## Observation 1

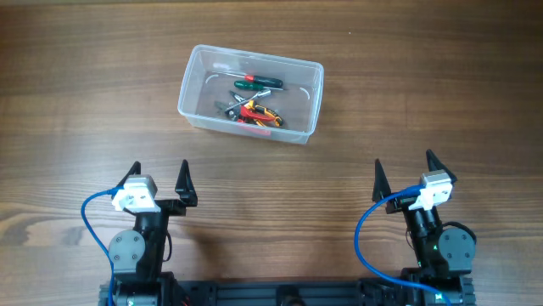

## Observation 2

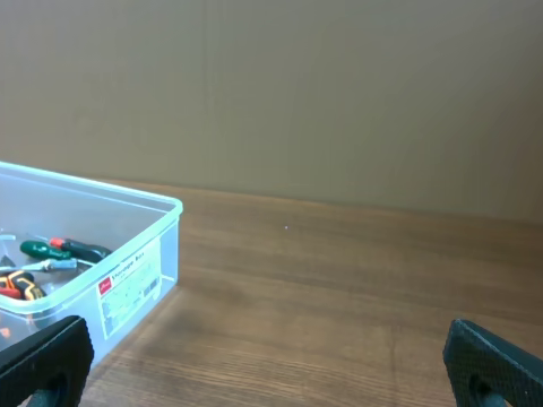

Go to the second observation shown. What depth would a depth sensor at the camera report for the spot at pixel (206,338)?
34.2 centimetres.
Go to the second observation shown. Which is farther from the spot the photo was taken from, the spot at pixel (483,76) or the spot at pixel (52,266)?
The spot at pixel (483,76).
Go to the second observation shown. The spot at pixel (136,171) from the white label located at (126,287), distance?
41.0 centimetres.
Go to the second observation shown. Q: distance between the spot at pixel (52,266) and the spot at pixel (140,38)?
37.0 centimetres.
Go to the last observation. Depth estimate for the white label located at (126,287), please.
30.8 centimetres.
